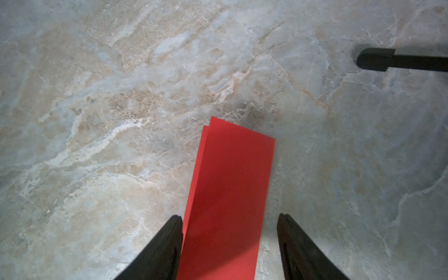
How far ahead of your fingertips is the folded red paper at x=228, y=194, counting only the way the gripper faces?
That'd be 16 millimetres.
